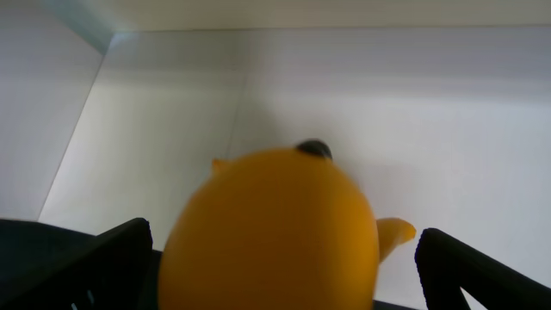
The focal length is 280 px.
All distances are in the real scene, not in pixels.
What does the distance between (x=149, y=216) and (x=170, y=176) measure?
0.03 m

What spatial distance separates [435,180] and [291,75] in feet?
0.41

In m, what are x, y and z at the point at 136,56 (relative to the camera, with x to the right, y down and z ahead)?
(-0.129, -0.096, 0.269)

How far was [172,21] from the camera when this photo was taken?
0.26m

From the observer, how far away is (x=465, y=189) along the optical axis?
167mm

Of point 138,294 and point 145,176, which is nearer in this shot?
point 138,294

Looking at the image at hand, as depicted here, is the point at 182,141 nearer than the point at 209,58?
Yes

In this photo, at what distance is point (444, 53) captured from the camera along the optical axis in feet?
0.65

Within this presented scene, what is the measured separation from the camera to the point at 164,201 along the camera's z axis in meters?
0.21

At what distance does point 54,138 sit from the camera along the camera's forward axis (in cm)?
24.3

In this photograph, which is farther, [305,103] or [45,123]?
[45,123]

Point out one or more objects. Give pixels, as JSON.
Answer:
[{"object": "orange toy", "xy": [271, 228]}]

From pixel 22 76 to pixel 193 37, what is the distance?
0.454 ft

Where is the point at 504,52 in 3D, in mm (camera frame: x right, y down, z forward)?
(160, -70, 188)

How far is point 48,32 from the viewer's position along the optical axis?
0.23 m

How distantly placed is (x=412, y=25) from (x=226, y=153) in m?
0.17

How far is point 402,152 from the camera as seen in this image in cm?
18.3

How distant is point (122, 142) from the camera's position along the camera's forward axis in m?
0.24
